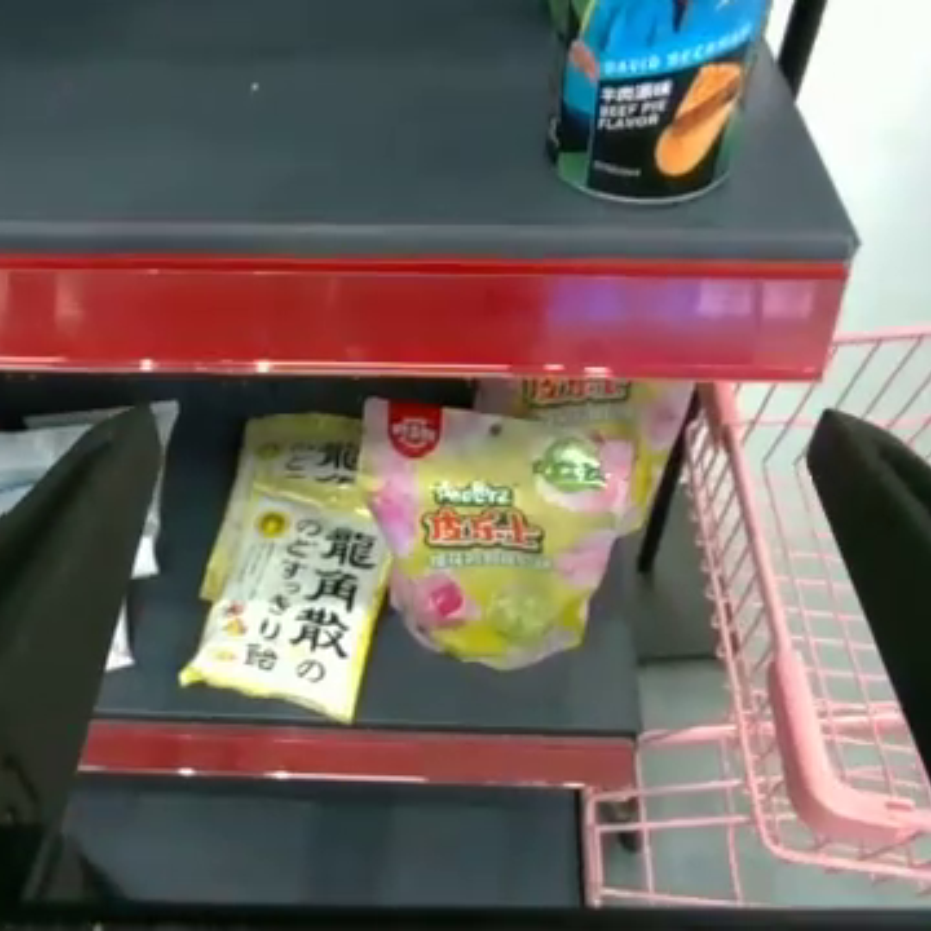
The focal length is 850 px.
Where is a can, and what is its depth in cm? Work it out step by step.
Position in the image: (652, 53)
Endpoints: (557, 100), (740, 100)
Size in the image = 740 - 557 = 183 px
Actual size ≈ 5.7 cm
Distance from the camera = focal length * actual size / size in the image = 850 * 5.7 / 183 = 26.5 cm
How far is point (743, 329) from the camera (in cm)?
28.0
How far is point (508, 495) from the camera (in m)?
0.53
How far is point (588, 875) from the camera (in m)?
0.89
